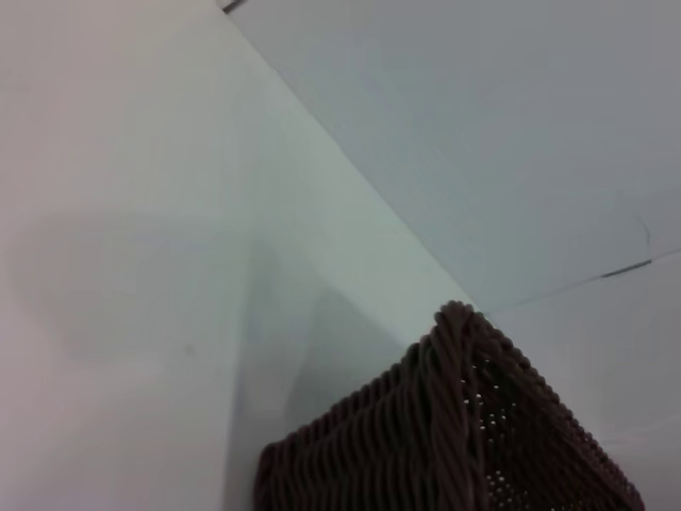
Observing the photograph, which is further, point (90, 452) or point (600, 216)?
point (600, 216)

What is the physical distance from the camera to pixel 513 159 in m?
0.49

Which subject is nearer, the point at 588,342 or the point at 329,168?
the point at 329,168

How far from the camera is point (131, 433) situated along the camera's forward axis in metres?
0.23

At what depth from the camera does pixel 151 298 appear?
0.26 m

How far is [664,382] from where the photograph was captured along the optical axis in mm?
692

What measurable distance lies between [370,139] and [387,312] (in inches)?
5.31

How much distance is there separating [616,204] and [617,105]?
0.321ft

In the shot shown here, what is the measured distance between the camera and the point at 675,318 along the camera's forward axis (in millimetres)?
619

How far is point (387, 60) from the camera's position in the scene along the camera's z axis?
1.440ft

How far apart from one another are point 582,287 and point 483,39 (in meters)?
0.28

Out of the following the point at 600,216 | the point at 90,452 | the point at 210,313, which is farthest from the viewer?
the point at 600,216

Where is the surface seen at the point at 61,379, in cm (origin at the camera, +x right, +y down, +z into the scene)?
(-8.8, 3.9, 21.1)

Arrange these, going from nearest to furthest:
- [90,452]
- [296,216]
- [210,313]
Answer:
1. [90,452]
2. [210,313]
3. [296,216]

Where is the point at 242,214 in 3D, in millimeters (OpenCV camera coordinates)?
(-47, -23, 337)

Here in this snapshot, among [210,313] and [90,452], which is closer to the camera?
[90,452]

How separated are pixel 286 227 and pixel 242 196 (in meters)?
0.04

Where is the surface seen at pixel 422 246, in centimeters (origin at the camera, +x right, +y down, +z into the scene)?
(8.1, -1.1, 58.4)

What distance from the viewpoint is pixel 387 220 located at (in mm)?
528

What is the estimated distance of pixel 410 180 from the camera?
1.707 feet

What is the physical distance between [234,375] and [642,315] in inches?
18.79

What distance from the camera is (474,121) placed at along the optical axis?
1.550 feet

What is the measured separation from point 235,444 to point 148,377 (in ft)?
0.17
